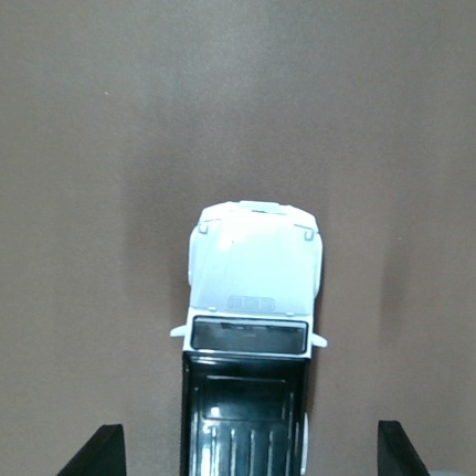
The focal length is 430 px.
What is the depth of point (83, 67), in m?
0.17
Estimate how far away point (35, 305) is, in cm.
18.9
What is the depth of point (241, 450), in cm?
14.7
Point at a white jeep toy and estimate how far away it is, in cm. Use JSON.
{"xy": [250, 363], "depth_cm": 14.4}
